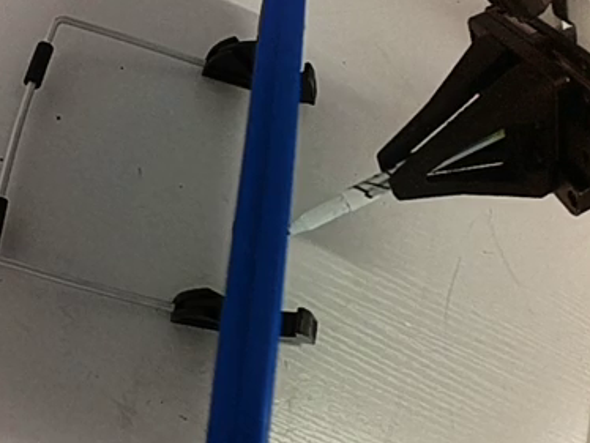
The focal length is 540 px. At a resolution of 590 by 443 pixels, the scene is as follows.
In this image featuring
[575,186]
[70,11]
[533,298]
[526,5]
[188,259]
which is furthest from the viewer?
[533,298]

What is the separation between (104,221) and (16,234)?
0.047m

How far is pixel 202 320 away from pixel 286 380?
5.5 centimetres

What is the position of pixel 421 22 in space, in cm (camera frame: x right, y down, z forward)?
(11.3, -17.2, 44.0)

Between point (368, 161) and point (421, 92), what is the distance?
9.3 cm

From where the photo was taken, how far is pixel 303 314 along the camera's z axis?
268mm

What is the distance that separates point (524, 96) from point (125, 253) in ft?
0.666

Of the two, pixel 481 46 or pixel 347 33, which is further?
pixel 347 33

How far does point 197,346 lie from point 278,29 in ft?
0.726

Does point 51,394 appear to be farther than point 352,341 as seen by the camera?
No

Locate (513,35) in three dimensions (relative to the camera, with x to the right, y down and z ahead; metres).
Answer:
(0.101, -0.085, 0.224)

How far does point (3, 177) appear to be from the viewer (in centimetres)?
25.2

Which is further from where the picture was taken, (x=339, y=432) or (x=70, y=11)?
(x=70, y=11)

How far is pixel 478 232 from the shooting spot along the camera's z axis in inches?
14.44

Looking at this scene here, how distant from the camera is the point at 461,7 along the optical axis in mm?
479

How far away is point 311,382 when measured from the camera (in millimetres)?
278

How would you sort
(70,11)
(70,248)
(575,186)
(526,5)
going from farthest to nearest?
(70,11) → (70,248) → (575,186) → (526,5)

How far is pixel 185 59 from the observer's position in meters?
0.325

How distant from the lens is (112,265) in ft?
0.853

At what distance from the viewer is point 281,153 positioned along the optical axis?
55 mm

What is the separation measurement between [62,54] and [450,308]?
289 mm

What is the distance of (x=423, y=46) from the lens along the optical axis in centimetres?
42.6

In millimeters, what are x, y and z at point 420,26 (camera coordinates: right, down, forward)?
(111, -168, 437)
